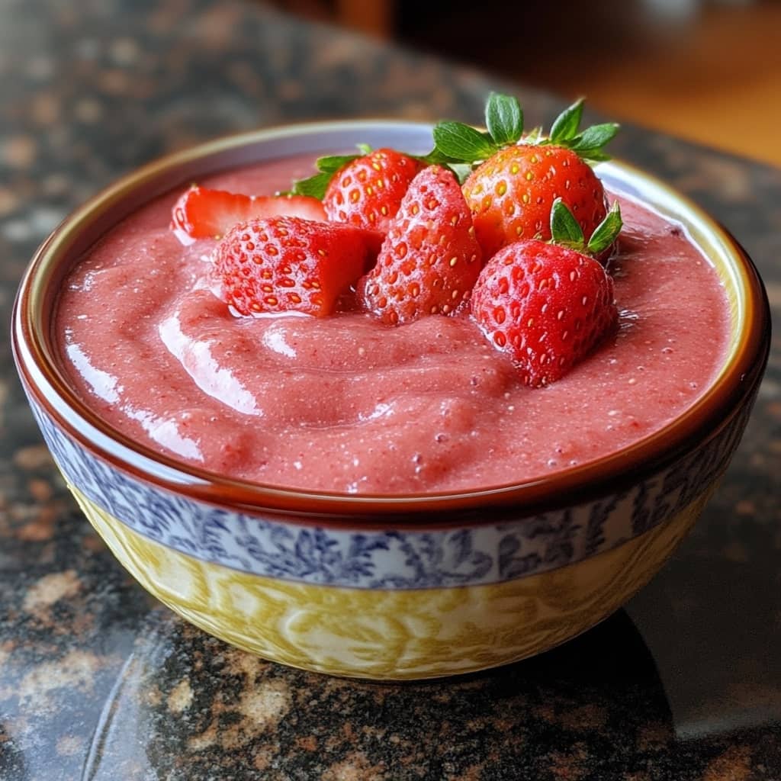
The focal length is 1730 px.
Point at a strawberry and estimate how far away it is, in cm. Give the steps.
Position in the image: (549, 297)
Edges: (516, 364), (616, 204)
Apparent span = √((616 − 516)² + (364 − 204)²) = 189 px
Actual span ≈ 3.9 cm
Depth = focal length × actual span ÷ apparent span = 1730 × 3.9 ÷ 189 = 35.7 cm
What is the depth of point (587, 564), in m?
0.328
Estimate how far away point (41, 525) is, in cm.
43.2
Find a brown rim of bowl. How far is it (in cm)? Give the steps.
Position in the image: (334, 502)
Edges: (17, 327), (750, 398)
Apparent span = √((750 − 17)² + (398 − 327)²) = 736 px
Actual span ≈ 14.0 cm
Depth = focal length × actual span ÷ apparent span = 1730 × 14.0 ÷ 736 = 32.9 cm
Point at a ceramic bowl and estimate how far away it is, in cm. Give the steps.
Position in the image: (396, 542)
Edges: (52, 449), (696, 515)
Apparent span = √((696 − 52)² + (515 − 449)²) = 647 px
Actual span ≈ 12.3 cm
Depth = focal length × actual span ÷ apparent span = 1730 × 12.3 ÷ 647 = 32.9 cm
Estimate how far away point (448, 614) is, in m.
0.327
